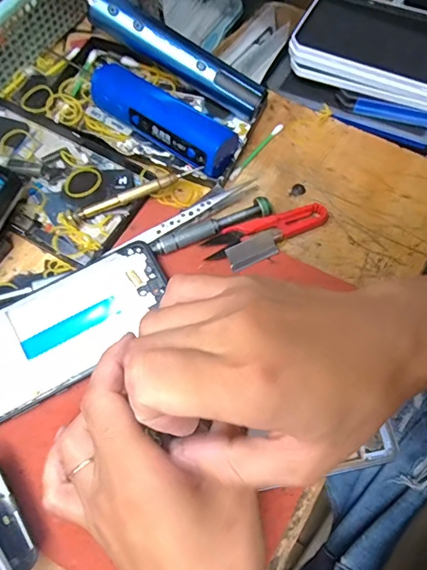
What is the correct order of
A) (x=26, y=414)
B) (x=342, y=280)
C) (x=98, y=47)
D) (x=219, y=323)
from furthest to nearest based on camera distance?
(x=98, y=47)
(x=342, y=280)
(x=26, y=414)
(x=219, y=323)

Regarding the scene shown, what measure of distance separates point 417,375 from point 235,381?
9.0 cm

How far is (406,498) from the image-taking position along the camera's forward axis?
0.390 m

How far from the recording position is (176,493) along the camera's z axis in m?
0.199

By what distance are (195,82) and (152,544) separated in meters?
0.337

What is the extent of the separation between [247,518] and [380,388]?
91 millimetres

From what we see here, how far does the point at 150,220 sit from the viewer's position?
353 millimetres

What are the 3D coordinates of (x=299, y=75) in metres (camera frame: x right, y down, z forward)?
(0.078, -0.188, 0.408)

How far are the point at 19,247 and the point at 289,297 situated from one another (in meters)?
0.241

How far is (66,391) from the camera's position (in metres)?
0.304

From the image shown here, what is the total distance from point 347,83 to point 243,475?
34.4 cm

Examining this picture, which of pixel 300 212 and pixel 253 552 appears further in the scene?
pixel 300 212

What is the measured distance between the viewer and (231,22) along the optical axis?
1.937 feet

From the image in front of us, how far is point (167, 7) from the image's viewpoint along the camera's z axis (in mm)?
601

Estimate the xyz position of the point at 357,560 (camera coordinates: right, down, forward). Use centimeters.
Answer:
(13.2, 25.2, 38.7)

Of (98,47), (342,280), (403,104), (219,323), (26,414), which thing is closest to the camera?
(219,323)

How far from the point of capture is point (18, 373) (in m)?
0.305

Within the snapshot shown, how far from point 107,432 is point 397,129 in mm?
356

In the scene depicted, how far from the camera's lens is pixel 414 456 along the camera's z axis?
1.309 feet

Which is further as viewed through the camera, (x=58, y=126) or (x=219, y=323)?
(x=58, y=126)

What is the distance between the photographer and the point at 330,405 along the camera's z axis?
0.599ft

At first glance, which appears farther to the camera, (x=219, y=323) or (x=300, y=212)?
(x=300, y=212)

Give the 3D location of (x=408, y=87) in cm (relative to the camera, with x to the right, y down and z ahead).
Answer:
(16.4, -16.4, 37.2)
